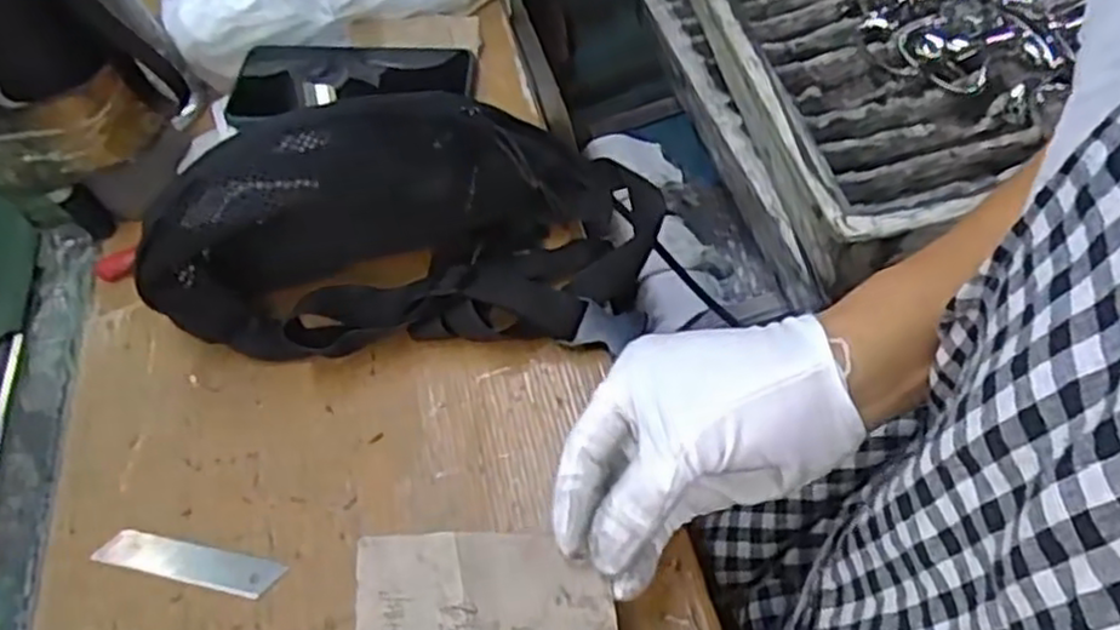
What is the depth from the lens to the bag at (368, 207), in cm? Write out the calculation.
Edges: (141, 233), (663, 216)
Actual size across the view ≈ 29.1 cm
Size in pixels = √((663 - 141)² + (233 - 216)²) = 522 px
Focal length ≈ 840 px
Depth = focal length · actual size / size in pixels = 840 · 29.1 / 522 = 46.8 cm
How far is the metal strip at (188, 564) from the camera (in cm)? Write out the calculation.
Edges: (107, 542), (274, 583)
Actual size across the view ≈ 8.5 cm
Size in pixels = √((274 - 107)² + (583 - 542)²) = 172 px
Depth = focal length · actual size / size in pixels = 840 · 8.5 / 172 = 41.5 cm
